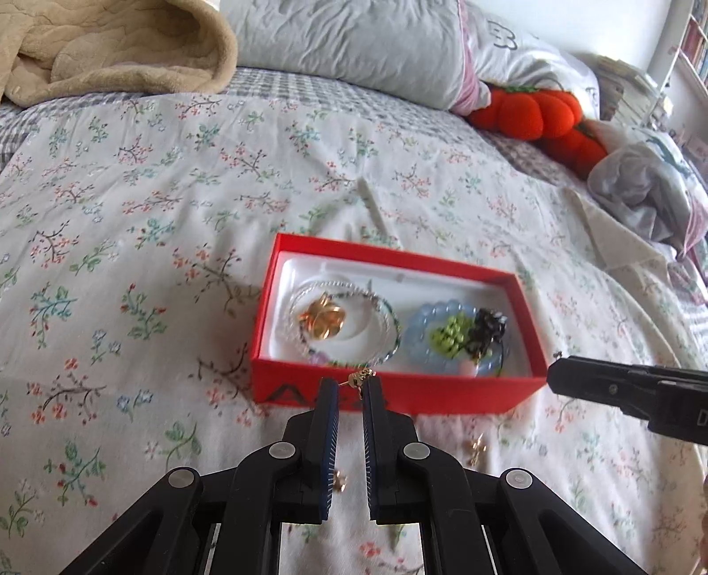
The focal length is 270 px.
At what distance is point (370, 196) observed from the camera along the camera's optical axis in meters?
0.366

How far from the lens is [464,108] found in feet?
2.226

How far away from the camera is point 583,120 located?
675mm

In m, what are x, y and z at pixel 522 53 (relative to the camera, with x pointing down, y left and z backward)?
(-0.692, -0.476, -0.633)

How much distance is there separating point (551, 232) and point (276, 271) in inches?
18.76

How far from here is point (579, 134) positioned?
2.161 ft

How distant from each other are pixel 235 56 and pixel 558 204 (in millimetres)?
600

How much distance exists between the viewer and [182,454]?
14.6 cm

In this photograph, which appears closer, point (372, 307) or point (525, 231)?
point (372, 307)

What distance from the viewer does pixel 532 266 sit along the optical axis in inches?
13.87

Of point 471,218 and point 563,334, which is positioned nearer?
point 563,334

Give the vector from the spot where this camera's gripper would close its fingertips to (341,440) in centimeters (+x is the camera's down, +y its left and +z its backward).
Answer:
(5.2, 0.8, -5.3)

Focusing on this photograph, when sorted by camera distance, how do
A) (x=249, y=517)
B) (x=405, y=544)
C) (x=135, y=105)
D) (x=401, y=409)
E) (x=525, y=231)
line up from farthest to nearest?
(x=525, y=231) → (x=135, y=105) → (x=401, y=409) → (x=405, y=544) → (x=249, y=517)

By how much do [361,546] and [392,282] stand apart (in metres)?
0.171

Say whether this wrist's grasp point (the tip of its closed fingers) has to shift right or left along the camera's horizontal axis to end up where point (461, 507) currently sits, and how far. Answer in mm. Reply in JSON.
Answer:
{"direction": "right", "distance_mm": 23}

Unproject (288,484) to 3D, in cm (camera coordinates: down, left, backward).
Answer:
(4.6, 1.6, -7.0)

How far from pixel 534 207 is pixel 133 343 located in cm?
56.4

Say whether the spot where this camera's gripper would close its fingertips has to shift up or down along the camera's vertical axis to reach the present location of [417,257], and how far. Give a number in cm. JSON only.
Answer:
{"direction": "up", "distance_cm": 6.2}

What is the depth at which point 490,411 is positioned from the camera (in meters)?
0.206

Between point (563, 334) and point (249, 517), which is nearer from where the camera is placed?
point (249, 517)

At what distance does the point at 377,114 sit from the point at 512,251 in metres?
0.310

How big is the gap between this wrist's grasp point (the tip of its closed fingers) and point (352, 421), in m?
0.076

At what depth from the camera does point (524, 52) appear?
0.633m

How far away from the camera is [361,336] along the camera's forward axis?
19.4cm

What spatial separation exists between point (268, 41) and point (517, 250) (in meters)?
0.622

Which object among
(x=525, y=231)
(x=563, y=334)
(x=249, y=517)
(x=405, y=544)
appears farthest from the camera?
(x=525, y=231)

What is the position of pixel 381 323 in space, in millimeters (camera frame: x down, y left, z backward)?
(16, -17, -200)
